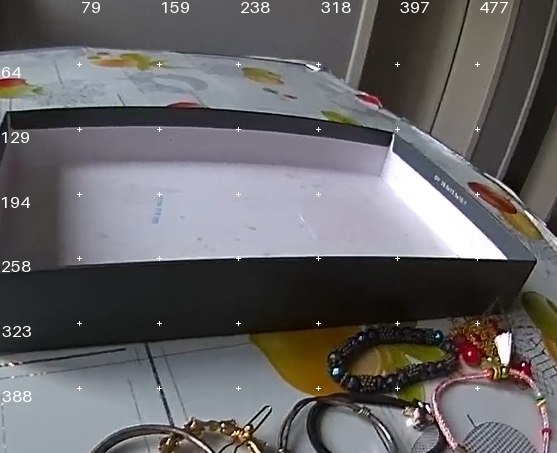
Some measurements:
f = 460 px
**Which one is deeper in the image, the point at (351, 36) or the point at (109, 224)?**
the point at (351, 36)

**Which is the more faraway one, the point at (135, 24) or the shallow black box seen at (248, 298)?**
the point at (135, 24)

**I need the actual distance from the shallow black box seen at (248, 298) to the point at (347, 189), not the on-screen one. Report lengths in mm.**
183 mm

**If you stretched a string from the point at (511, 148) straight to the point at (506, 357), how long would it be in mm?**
2610 mm

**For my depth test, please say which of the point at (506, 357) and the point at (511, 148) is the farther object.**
the point at (511, 148)

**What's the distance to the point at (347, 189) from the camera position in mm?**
341 mm

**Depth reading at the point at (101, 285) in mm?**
147 mm

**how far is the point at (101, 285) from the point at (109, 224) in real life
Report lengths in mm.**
90 mm

